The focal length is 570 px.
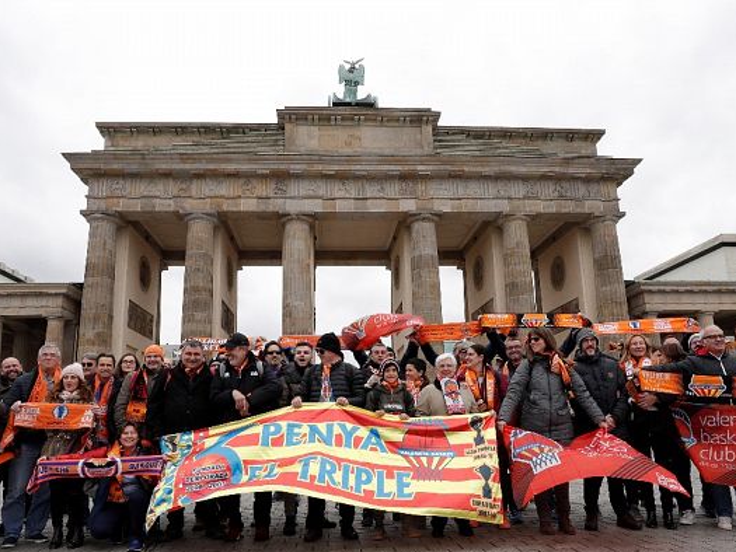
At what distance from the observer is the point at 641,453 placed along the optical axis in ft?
23.4

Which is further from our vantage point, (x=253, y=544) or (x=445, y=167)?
(x=445, y=167)

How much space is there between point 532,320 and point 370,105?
2597 centimetres

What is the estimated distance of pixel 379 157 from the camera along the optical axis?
29.4 metres

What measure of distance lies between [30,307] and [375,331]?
26051 millimetres

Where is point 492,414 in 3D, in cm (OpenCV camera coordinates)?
(149, 165, 682)

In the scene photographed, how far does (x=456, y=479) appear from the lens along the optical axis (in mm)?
6270

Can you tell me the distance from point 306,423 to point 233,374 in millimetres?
1467

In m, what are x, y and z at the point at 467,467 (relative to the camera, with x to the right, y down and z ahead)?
(1.11, 2.14, 6.38)

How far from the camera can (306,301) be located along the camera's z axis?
28.3 metres

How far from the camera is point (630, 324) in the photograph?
13.4 m

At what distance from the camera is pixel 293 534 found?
6.81 m

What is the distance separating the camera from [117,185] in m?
28.8

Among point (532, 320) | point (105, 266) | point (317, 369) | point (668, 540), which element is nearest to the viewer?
point (668, 540)

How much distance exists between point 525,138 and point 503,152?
336 cm

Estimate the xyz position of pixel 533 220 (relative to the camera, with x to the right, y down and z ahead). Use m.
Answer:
(9.16, -3.09, 31.60)

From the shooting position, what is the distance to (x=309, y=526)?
20.9 feet

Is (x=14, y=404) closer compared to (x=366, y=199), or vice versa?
(x=14, y=404)

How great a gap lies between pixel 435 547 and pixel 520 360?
2679mm

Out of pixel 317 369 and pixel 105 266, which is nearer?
pixel 317 369

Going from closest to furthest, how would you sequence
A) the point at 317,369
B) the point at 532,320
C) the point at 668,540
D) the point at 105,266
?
the point at 668,540 → the point at 317,369 → the point at 532,320 → the point at 105,266

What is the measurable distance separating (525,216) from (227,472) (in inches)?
1037

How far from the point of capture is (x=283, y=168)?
95.8 feet
